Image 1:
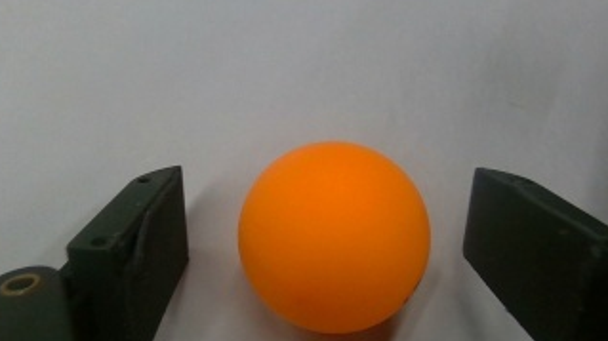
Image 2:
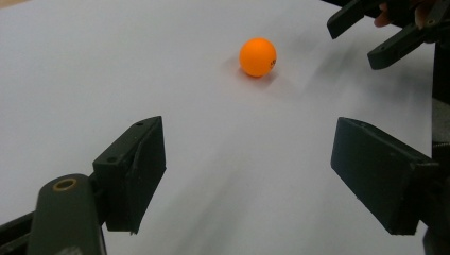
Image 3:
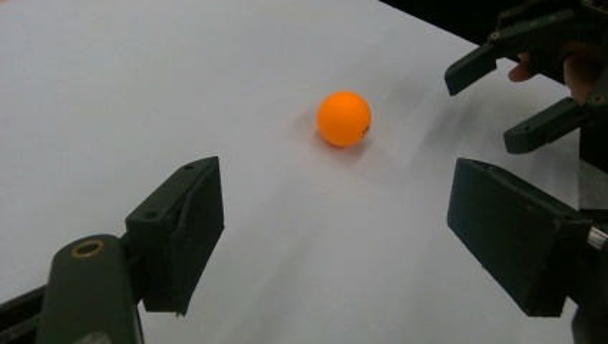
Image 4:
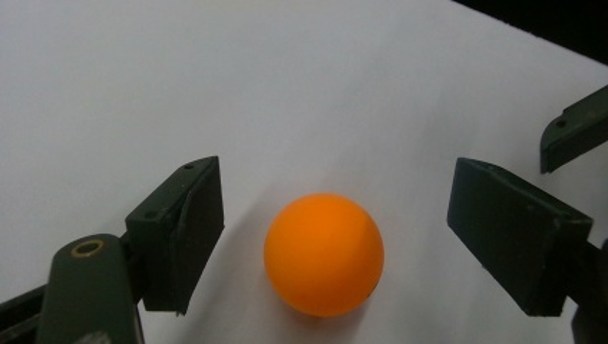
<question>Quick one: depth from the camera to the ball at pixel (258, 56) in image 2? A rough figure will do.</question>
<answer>Approx. 23 centimetres</answer>
